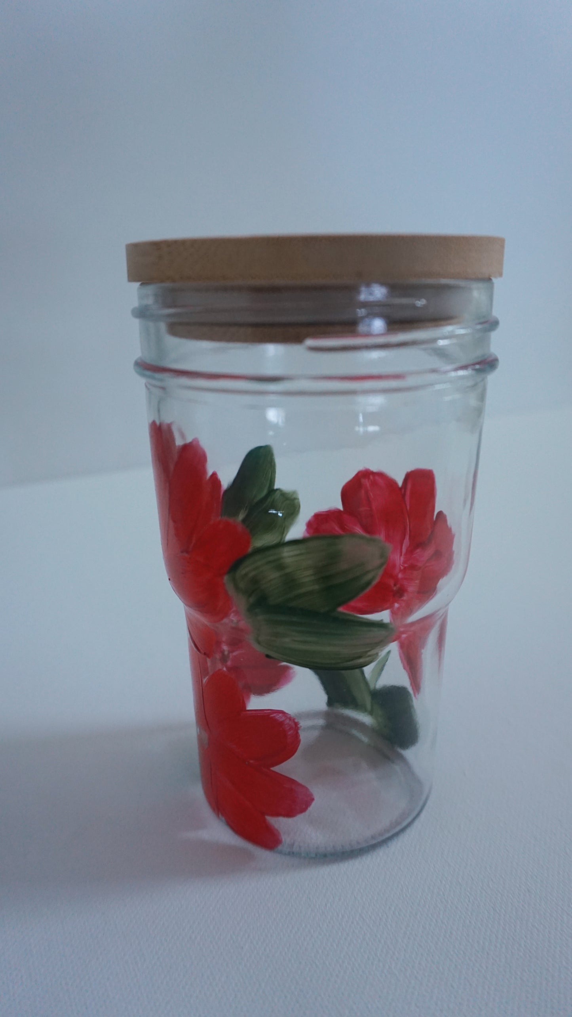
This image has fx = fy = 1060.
(1) the glass tumbler at column 315, row 509, width
[centimeters] Round it.
Solution: 8 cm
(2) What's the z-distance of the wooden lid at column 315, row 257 from the camera? [centimeters] Round it.
Solution: 22 cm
(3) Which is the longer object end to end, the glass tumbler at column 315, row 509 or the wooden lid at column 315, row 257?
Solution: the glass tumbler
